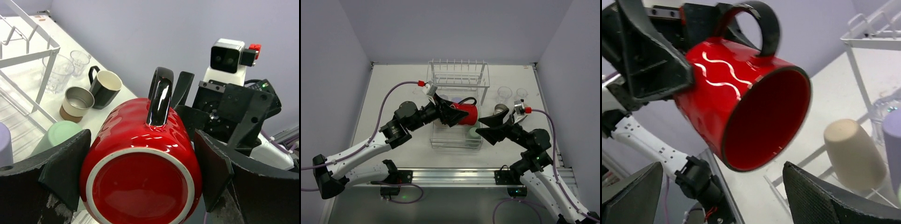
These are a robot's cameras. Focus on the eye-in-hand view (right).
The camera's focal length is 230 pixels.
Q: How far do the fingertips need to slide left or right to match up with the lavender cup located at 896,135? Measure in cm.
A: My estimate is 20.2cm to the right.
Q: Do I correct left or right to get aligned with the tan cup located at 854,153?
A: Right, I think.
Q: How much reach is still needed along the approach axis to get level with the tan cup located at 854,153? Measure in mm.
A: Approx. 113mm.
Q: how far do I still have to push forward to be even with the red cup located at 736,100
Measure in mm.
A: Looks like 19mm.
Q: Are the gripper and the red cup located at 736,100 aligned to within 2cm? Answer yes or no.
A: No.
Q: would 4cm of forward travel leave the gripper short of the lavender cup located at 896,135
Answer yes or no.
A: Yes.
